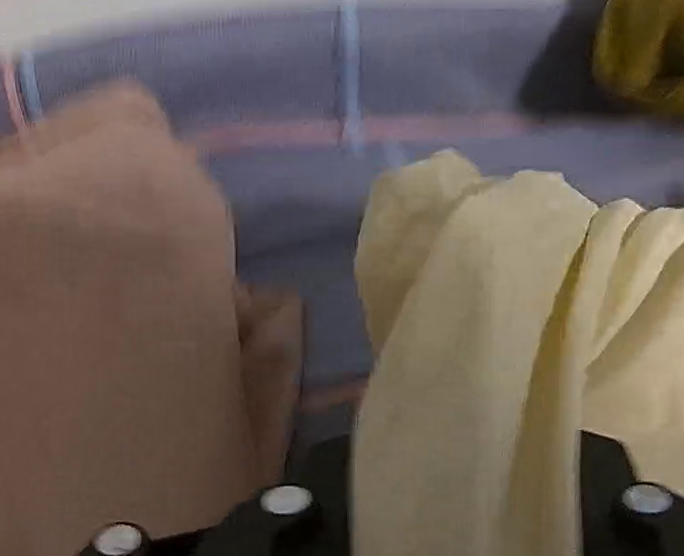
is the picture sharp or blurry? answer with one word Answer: blurry
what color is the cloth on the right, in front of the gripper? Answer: pale yellow
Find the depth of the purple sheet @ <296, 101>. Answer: About 264 mm.
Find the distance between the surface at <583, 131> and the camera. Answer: About 259 mm.
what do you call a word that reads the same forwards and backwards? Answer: it's called a palindrome.
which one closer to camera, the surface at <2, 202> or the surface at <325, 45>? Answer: The surface at <2, 202>.
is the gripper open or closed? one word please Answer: open
